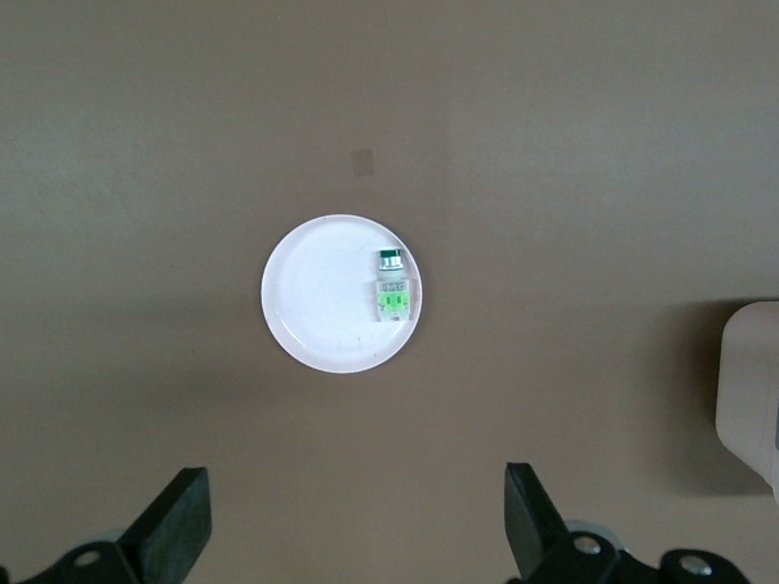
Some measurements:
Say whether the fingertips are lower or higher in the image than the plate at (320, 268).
Lower.
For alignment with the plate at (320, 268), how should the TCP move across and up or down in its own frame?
Left by 7 cm, then up by 5 cm.
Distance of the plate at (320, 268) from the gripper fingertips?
Around 44 cm.
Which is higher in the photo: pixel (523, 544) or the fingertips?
The fingertips.
